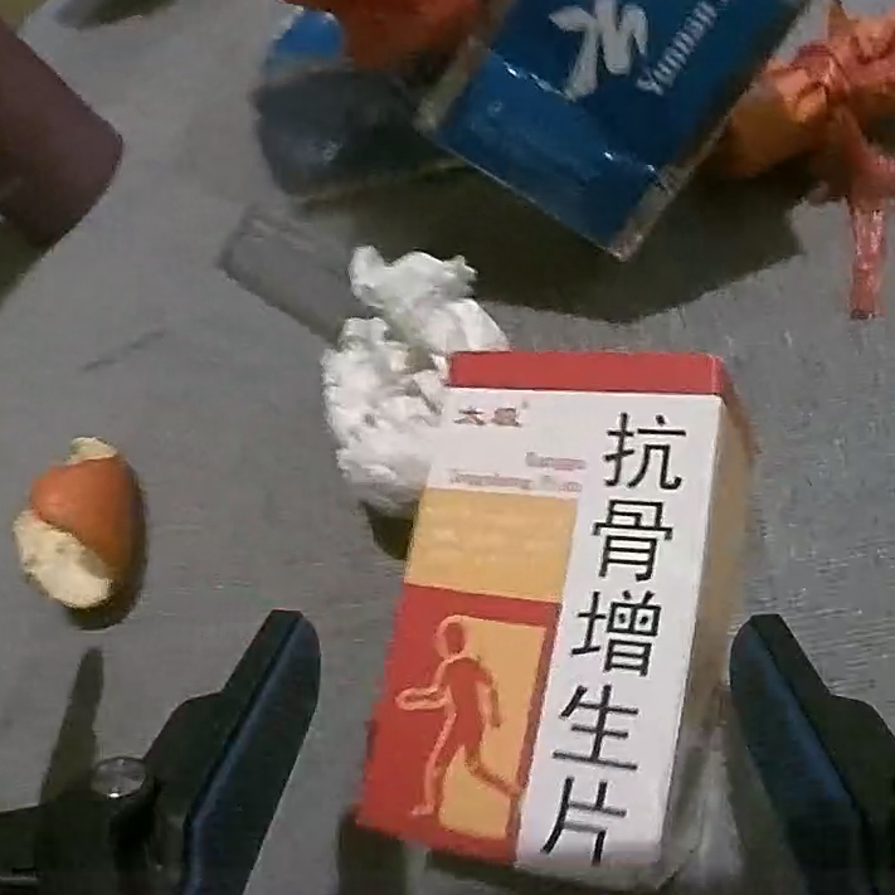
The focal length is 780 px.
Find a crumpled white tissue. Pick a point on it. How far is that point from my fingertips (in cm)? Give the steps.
Where the fingertips would meet: at (523, 632), depth ≈ 12.9 cm
Crumpled white tissue: at (398, 387), depth ≈ 15.6 cm
Forward = object depth - fingertip depth = 15.6 - 12.9 = 2.7 cm
Right of the fingertips ≈ -2.5 cm
Down from the fingertips ≈ -4.3 cm
Total distance = √(forward² + right² + down²) = √(2.7² + (-2.5)² + (-4.3)²) = 5.7 cm
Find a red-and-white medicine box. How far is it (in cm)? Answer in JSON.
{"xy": [568, 613], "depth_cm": 11.0}
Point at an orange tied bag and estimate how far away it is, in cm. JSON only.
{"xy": [851, 97], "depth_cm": 15.6}
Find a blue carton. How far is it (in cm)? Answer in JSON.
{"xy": [618, 47], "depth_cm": 14.0}
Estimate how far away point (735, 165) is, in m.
0.168
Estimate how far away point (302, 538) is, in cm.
18.3
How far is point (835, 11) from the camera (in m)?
0.163
